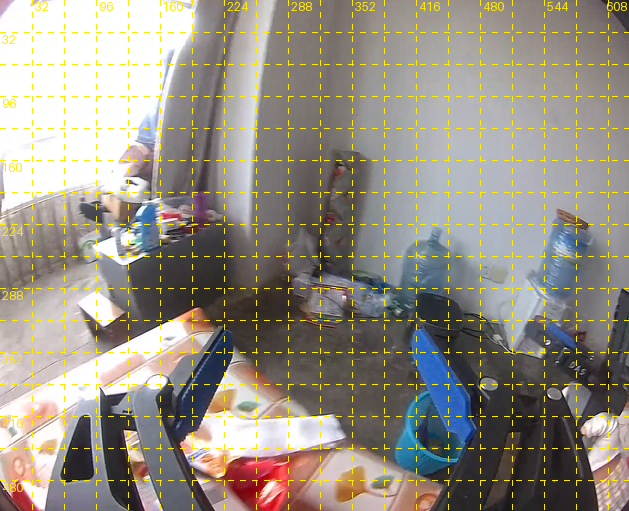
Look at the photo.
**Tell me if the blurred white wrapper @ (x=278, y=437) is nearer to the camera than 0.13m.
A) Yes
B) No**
B

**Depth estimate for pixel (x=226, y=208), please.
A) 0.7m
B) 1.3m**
B

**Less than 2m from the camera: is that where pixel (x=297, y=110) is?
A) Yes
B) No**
A

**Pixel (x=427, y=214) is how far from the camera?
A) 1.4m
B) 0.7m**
A

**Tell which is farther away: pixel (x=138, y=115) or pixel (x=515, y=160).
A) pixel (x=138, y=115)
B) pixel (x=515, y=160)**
A

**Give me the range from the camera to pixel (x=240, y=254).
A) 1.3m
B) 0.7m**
A

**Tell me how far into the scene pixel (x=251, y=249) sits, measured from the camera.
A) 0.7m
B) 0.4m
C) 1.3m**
C

